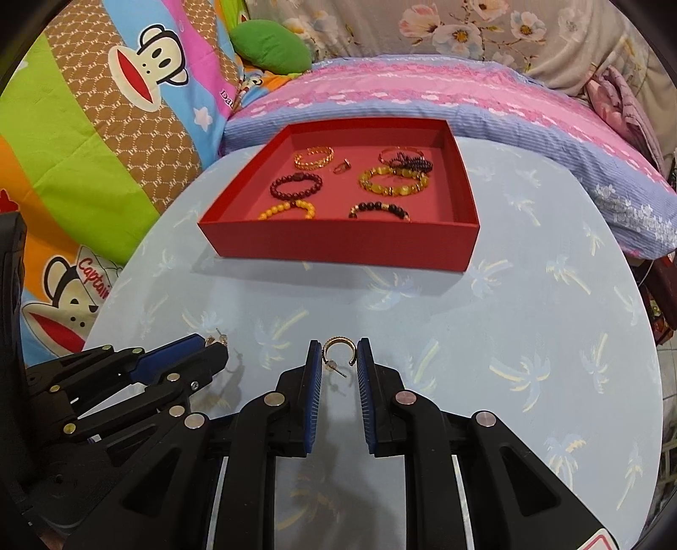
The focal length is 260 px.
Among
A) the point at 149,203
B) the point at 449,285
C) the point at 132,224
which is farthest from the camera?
the point at 149,203

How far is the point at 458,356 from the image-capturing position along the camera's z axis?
0.531 ft

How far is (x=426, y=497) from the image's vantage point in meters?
0.041

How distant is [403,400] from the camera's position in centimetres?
7.6

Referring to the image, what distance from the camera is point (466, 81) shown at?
527 mm

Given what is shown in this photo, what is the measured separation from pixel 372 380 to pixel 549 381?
0.148 metres

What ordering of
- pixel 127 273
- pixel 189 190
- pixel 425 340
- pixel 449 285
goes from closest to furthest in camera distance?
1. pixel 425 340
2. pixel 449 285
3. pixel 127 273
4. pixel 189 190

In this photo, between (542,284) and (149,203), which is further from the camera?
(149,203)

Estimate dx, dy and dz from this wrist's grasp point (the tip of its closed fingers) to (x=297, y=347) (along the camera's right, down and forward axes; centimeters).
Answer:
(-3.2, 1.0, 5.8)

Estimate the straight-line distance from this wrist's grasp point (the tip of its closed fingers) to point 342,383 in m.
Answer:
0.047

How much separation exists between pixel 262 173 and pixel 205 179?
171mm

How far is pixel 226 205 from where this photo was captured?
25.5 cm

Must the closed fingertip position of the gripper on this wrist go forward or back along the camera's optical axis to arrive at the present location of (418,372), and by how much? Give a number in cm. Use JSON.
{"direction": "forward", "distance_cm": 3.2}

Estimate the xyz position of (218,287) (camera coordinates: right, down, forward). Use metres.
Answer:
(-0.118, 0.003, 0.235)

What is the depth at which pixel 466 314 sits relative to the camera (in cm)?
17.9

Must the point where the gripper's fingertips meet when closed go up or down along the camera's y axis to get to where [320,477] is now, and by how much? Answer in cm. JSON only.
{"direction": "down", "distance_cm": 8.3}

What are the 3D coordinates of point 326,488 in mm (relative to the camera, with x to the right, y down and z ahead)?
(-8, 125, 125)

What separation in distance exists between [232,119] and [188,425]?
2.146ft

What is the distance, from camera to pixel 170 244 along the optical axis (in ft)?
0.975

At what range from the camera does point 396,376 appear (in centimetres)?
9.4

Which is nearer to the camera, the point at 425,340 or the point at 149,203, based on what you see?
the point at 425,340

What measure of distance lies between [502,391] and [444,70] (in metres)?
1.006

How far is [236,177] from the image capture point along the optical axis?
263 mm

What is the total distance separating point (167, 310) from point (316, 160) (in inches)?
11.02

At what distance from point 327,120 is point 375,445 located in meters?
0.397

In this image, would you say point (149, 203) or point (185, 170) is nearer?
point (149, 203)

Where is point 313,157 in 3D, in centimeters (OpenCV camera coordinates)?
(-3.9, -19.1, 35.9)
